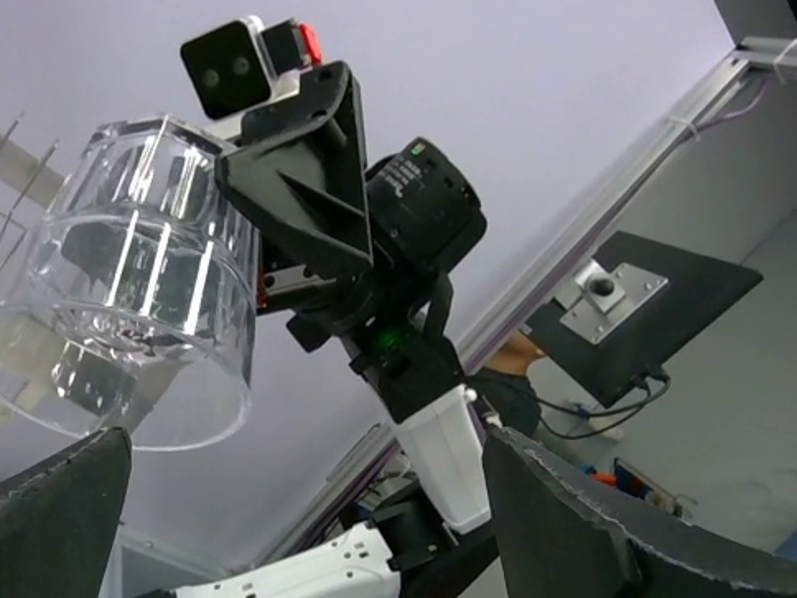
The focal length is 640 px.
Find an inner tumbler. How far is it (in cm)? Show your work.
Pixel: (56, 348)
Edges: (72, 433), (220, 195)
Size in pixels = sqrt((220 - 72)**2 + (433 - 195)**2) = 280 px
Physical size ~ 9.0 cm
Depth = focal length * physical size / size in pixels = 640 * 9.0 / 280 = 20.6 cm
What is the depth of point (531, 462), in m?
0.119
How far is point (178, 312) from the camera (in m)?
0.185
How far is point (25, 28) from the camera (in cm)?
53.1
